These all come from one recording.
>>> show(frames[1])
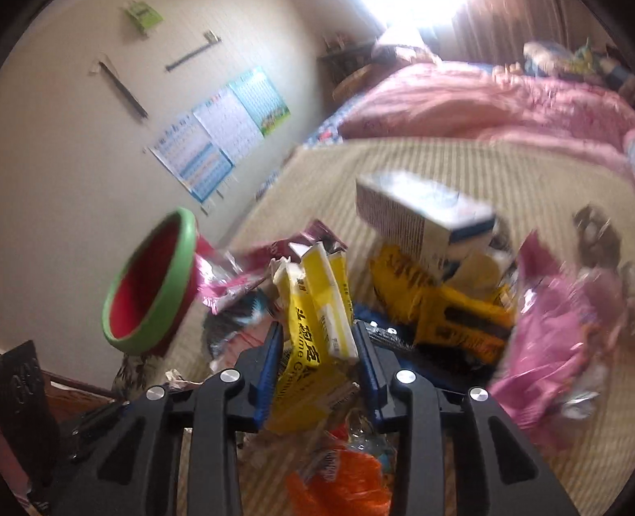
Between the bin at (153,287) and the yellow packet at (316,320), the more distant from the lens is the bin.
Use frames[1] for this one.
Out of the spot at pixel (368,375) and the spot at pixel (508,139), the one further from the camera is the spot at pixel (508,139).
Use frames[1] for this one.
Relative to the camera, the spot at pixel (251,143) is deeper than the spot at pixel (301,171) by 144.3 cm.
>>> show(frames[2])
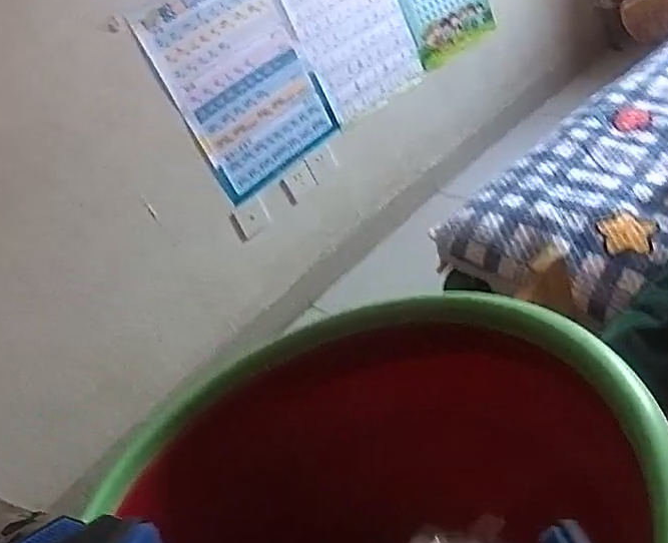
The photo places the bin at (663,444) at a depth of 16.7 cm.
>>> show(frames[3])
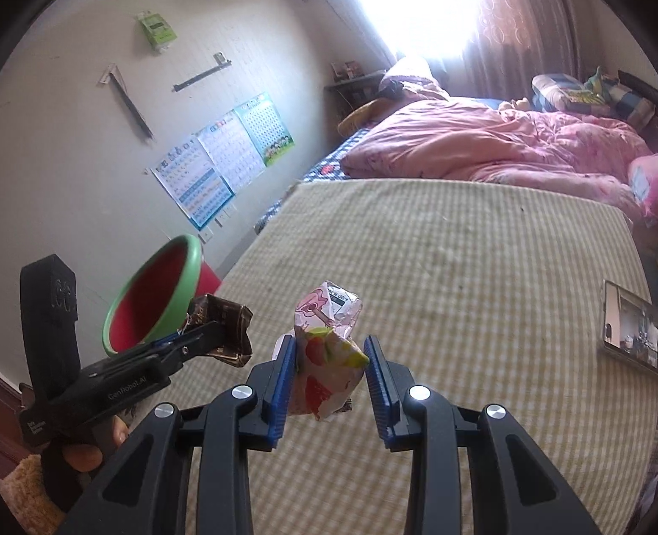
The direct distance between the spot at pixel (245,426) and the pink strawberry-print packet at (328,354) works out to 4.9 cm.
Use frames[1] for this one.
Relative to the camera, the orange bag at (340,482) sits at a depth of 8.3 cm.
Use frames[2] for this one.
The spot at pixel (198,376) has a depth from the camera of 165.7 cm.
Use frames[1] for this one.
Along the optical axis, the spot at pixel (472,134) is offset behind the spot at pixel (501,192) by 40.9 cm.
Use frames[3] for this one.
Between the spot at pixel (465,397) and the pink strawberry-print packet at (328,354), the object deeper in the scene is the spot at pixel (465,397).
